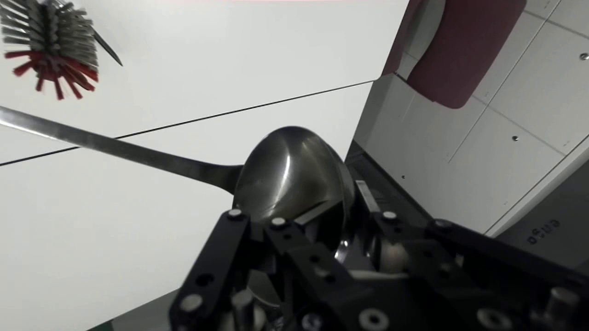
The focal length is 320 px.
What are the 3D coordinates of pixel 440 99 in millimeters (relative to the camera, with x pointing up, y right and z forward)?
(275, 637, 1330)

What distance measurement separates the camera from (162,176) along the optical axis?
2.424 feet

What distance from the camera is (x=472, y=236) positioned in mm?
119

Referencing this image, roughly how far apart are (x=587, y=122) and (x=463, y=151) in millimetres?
512

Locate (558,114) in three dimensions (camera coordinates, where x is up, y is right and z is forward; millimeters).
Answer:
(197, 1050, 1231)

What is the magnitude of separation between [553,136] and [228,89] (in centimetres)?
133.7

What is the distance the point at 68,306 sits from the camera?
0.889m

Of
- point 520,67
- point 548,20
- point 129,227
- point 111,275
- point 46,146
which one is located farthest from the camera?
point 520,67

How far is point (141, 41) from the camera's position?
515 mm

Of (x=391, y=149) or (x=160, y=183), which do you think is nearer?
(x=160, y=183)

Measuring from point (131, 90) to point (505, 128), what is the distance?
59.70 inches

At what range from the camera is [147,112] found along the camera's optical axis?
1.990 feet

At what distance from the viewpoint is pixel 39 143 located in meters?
0.540

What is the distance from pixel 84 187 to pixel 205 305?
69.0 centimetres

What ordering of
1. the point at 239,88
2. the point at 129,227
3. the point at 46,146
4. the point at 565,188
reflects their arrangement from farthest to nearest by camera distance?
1. the point at 565,188
2. the point at 129,227
3. the point at 239,88
4. the point at 46,146

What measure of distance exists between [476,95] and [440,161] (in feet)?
1.369

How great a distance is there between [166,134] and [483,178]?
1537 millimetres

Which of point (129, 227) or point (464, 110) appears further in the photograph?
point (464, 110)

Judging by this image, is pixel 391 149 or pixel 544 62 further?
pixel 391 149

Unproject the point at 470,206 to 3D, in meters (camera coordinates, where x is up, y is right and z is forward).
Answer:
(-0.224, 0.968, 1.692)

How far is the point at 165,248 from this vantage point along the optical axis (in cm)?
94.2

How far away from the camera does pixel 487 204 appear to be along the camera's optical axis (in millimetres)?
1603

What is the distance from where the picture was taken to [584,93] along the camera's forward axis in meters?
1.146
